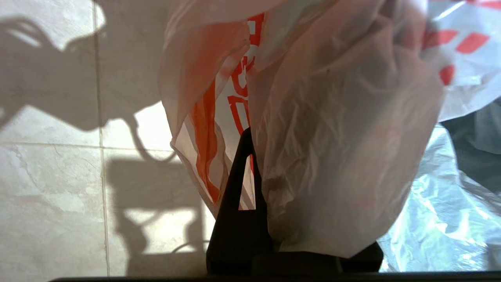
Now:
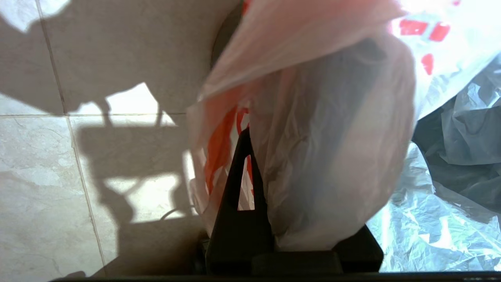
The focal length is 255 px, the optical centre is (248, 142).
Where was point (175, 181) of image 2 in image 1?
[191, 216]
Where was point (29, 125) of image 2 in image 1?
[66, 154]
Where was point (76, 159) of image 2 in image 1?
[102, 188]
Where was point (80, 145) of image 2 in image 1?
[109, 175]
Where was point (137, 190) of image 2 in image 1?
[155, 221]
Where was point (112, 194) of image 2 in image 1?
[129, 223]
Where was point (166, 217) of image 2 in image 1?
[178, 250]
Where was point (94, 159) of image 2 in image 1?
[119, 189]
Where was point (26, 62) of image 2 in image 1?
[76, 99]
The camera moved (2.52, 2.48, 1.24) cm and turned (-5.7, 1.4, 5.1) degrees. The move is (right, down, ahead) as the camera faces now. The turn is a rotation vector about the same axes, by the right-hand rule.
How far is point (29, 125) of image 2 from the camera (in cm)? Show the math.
Match in image 1: (66, 154)
Lens distortion: small
Without the rotation = (66, 154) rotated by (5.7, -1.4, -5.1) degrees = (58, 145)
Shift in x = 58 − 29 = 29 px
Pixels from centre = 58 − 248 = -190 px
Depth = (focal length × move right − pixels from centre × move ahead) / shift = (255 × 2.52 − (-190) × 1.24) / 29 = (642.6 − (-235.6)) / 29 = 878.2 / 29 = 30.3 cm
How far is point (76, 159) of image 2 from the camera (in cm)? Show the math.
Match in image 1: (102, 188)
Lens distortion: small
Without the rotation = (102, 188) rotated by (5.7, -1.4, -5.1) degrees = (100, 176)
Shift in x = 100 − 76 = 24 px
Pixels from centre = 100 − 248 = -148 px
Depth = (focal length × move right − pixels from centre × move ahead) / shift = (255 × 2.52 − (-148) × 1.24) / 24 = (642.6 − (-183.52)) / 24 = 826.12 / 24 = 34.4 cm
